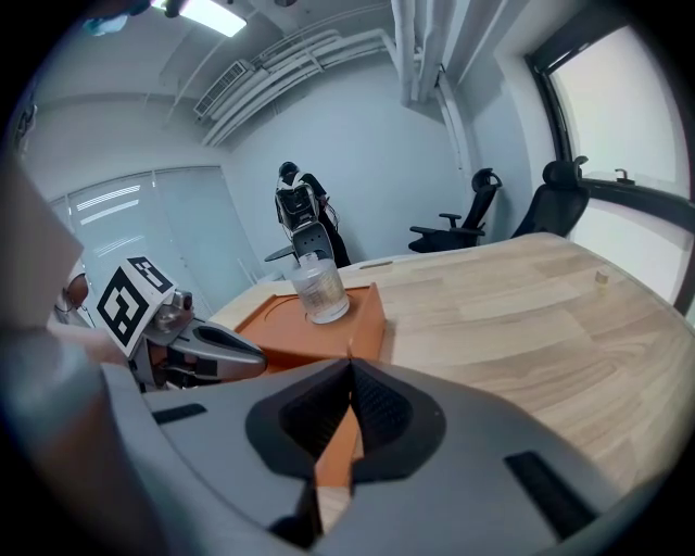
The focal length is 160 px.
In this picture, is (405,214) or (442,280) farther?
(405,214)

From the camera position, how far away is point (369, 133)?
1484 mm

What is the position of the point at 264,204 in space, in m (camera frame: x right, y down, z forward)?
(-1.232, -1.048, 2.095)

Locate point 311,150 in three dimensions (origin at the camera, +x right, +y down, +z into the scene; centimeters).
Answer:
(-47.9, -155.9, 169.3)

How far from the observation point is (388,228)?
1901 millimetres

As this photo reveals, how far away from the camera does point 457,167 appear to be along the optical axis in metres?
1.225

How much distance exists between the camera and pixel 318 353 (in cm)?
17.2

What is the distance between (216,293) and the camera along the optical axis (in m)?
1.797

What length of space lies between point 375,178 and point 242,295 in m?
1.754

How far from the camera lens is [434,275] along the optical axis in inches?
15.02

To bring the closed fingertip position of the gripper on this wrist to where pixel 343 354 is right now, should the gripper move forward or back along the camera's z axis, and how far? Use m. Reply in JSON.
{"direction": "forward", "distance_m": 0.055}

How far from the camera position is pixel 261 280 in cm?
211.8

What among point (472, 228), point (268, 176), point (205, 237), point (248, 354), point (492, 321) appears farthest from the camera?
point (268, 176)

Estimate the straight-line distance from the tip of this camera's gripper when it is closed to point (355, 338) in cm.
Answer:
6.5

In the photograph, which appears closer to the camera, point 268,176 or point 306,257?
point 306,257

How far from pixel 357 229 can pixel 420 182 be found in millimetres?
914

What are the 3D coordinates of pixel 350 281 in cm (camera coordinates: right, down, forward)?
(0.0, 1.3, 50.6)

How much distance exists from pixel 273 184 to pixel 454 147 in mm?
2179

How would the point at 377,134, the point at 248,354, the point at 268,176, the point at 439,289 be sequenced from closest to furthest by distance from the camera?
1. the point at 248,354
2. the point at 439,289
3. the point at 377,134
4. the point at 268,176

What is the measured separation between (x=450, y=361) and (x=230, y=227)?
2.782m

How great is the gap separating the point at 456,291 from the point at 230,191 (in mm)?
3001

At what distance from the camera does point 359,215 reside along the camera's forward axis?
1918 mm

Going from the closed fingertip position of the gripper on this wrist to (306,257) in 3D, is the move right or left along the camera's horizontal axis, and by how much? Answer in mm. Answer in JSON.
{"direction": "left", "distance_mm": 53}

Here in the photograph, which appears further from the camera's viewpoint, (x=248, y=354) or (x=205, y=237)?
(x=205, y=237)

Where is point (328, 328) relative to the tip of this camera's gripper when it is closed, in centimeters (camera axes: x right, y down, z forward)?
(-2.2, 1.5, 10.7)

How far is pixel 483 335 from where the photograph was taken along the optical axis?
19.1cm

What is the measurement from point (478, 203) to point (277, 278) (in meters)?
2.223
